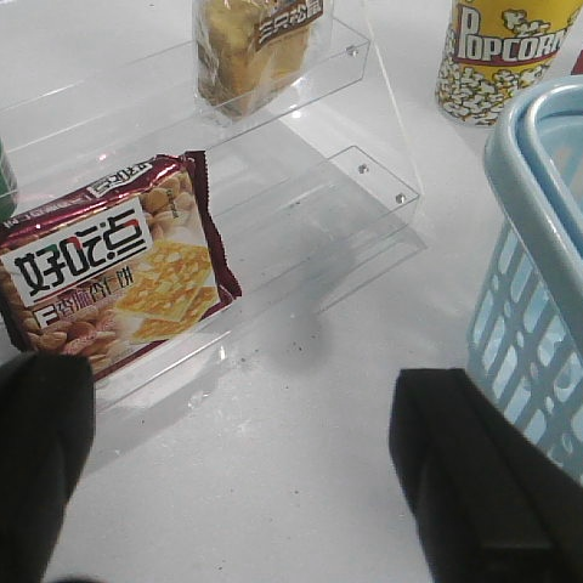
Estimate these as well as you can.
What's the z-distance of the bread from the camera? Measure in cm. Tell me briefly. Depth: 37.5 cm.
Hey, how wide's the red-brown cracker packet? Measure in cm. Tell me briefly. About 13.8 cm across.
Depth reading at the red-brown cracker packet? Measure in cm. Answer in a sentence. It's about 34.4 cm away.
Please compute the straight-line distance between the bread at column 254, row 45 and the red-brown cracker packet at column 106, row 273. Measure in cm. Tell me briefly. About 16.9 cm, straight-line.
